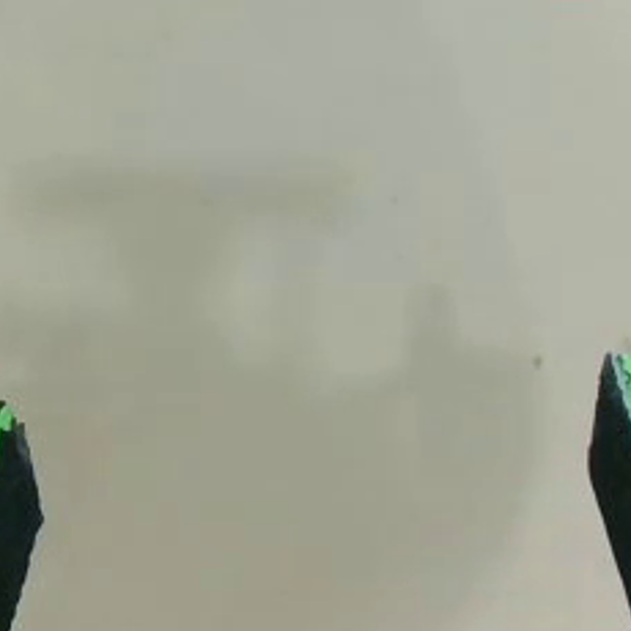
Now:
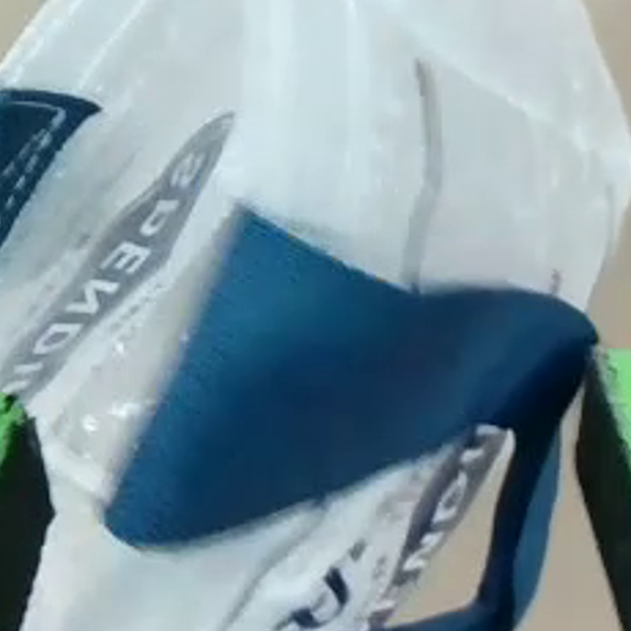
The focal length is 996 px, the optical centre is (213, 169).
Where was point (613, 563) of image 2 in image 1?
on the gripper
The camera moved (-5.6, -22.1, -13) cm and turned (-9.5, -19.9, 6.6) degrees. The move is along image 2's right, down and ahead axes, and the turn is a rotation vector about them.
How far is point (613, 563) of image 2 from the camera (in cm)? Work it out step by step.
Same point in image 1: it moves with the camera, so can't triangulate
Estimated depth ≈ 11.6 cm
